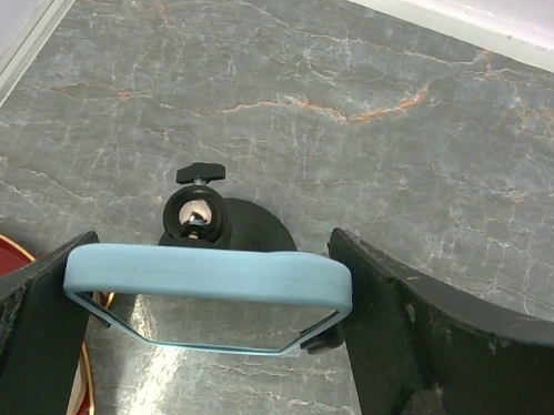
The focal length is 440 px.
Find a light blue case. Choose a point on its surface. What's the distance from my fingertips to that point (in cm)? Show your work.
Where the fingertips would meet: at (214, 243), depth ≈ 14.9 cm
Light blue case: at (300, 279), depth ≈ 10.3 cm
Forward = object depth - fingertip depth = 10.3 - 14.9 = -4.6 cm
Right of the fingertips ≈ 2.1 cm
Down from the fingertips ≈ 0.3 cm
Distance = sqrt(forward^2 + right^2 + down^2) = sqrt((-4.6)^2 + 2.1^2 + 0.3^2) = 5.1 cm
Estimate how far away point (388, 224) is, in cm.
33.9
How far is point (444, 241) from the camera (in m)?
0.332
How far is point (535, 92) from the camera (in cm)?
36.1
